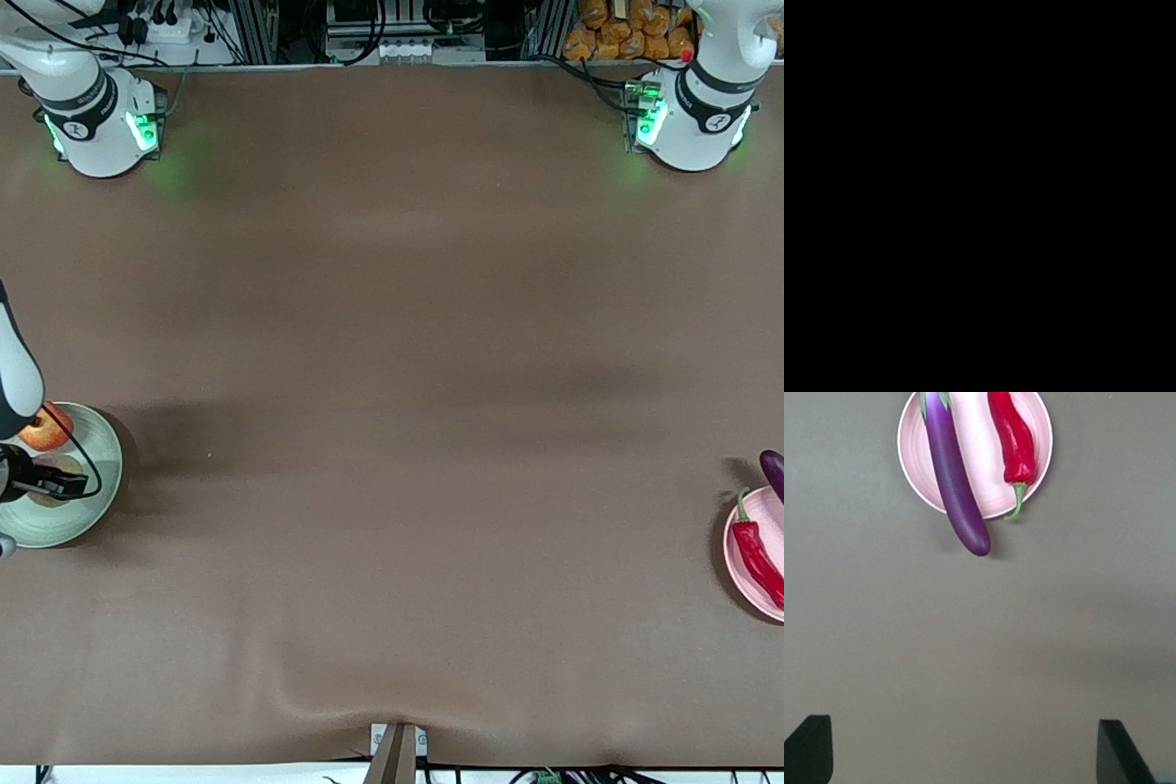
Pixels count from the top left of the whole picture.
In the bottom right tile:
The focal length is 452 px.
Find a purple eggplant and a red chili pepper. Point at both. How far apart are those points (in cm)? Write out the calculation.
Purple eggplant: pixel (953, 465), depth ~ 54.9 cm
Red chili pepper: pixel (1013, 436), depth ~ 55.8 cm
Offset across the image ~ 8.3 cm
Depth offset = 55.8 - 54.9 = 0.9 cm
Total distance = sqrt(offset across the image**2 + depth offset**2) = sqrt(8.3**2 + 0.9**2) = 8.3 cm
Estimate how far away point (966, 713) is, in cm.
63.7
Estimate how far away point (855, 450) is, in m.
0.606
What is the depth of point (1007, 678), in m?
0.631
